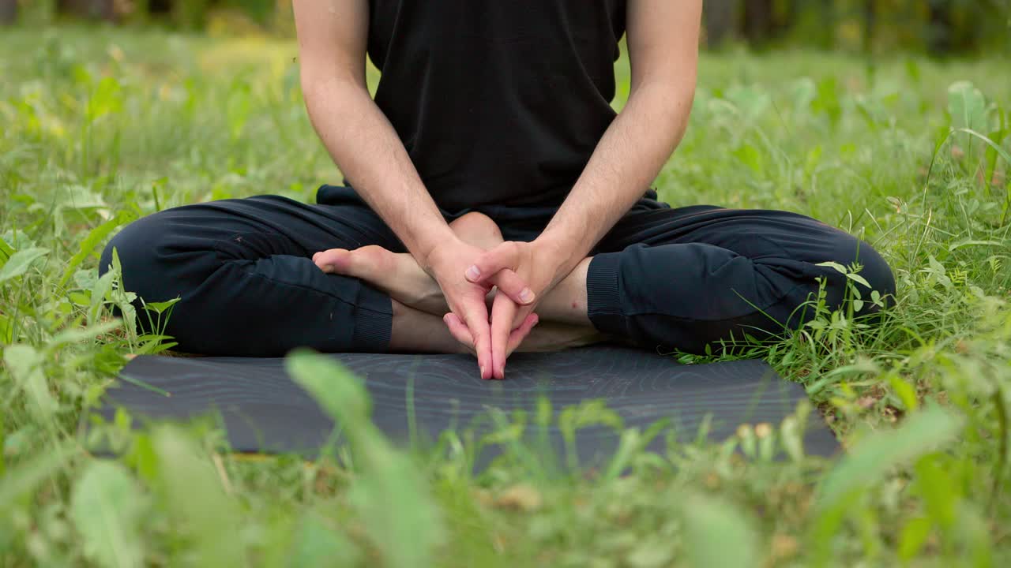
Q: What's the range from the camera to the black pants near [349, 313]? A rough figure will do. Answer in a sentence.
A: The black pants near [349, 313] sits 53 inches from the camera.
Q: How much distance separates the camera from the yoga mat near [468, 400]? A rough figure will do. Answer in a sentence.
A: Along the camera's viewing axis, the yoga mat near [468, 400] is 47 inches out.
